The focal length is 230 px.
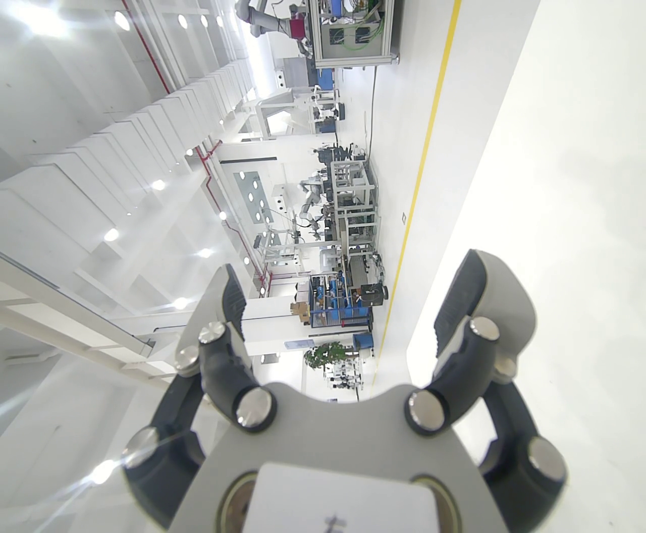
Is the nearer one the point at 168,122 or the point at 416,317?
the point at 416,317

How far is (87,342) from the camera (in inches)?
161.36

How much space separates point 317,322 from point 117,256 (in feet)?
13.429

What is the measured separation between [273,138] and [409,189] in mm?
4410

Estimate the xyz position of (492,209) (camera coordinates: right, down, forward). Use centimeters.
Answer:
(21.0, -5.5, 31.3)

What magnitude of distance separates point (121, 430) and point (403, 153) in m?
6.564

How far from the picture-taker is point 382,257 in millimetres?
4292

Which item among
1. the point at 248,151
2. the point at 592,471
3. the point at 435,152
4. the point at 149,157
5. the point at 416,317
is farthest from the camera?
the point at 248,151

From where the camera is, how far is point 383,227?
13.126 feet

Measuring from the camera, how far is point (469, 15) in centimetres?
134.1

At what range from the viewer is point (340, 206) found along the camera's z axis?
4.258 meters

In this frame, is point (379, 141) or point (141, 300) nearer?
point (379, 141)

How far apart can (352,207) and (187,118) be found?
3137mm

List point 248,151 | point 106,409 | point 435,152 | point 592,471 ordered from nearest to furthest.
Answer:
point 592,471
point 435,152
point 106,409
point 248,151

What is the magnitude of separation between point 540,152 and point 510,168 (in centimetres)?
4.2

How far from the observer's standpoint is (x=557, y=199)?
0.220m

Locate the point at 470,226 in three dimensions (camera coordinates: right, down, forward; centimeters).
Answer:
(21.1, -3.7, 37.0)

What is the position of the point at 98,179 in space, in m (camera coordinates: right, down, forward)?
(-2.810, -0.800, 2.587)

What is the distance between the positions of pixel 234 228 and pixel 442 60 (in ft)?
20.305

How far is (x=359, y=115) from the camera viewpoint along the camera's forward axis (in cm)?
440.1

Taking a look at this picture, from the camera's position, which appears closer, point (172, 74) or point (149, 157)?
point (149, 157)

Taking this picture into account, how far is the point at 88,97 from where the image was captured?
2.933 m

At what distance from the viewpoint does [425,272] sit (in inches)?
91.81
